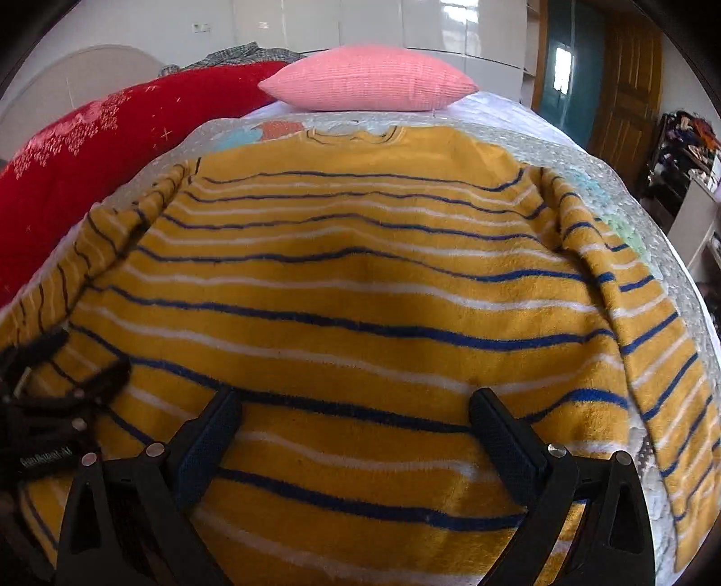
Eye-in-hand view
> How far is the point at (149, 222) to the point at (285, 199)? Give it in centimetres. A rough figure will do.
My estimate is 13 centimetres.
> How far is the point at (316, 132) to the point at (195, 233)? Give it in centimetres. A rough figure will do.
My estimate is 25 centimetres.
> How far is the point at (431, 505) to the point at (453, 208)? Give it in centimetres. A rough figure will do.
My estimate is 19 centimetres.
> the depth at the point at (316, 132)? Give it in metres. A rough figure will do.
About 0.34 metres.
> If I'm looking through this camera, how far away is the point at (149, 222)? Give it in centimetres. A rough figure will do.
Depth: 19 centimetres.
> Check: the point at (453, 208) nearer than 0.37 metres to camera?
Yes.
